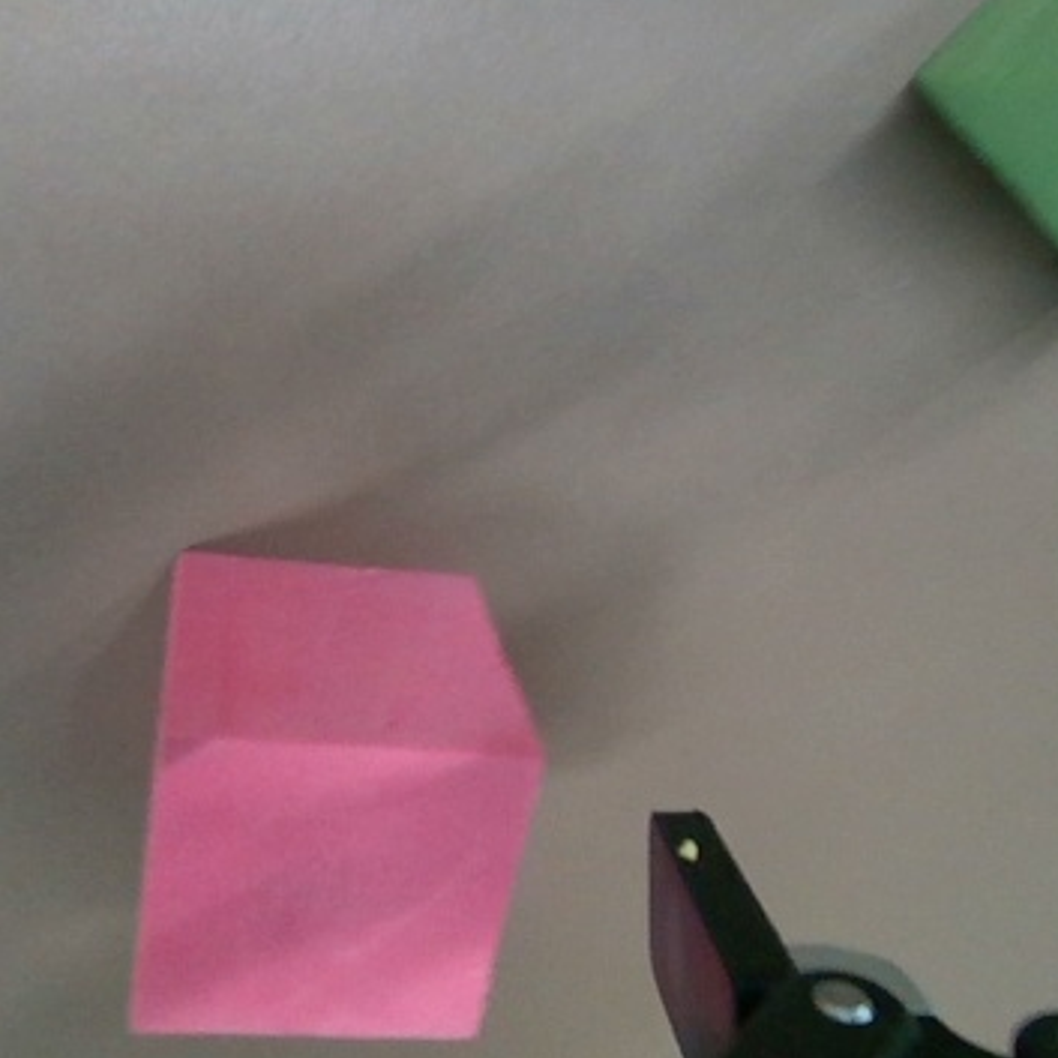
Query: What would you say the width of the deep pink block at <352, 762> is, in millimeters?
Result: Approximately 57mm.
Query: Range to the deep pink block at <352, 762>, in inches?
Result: Somewhere near 6.9in.
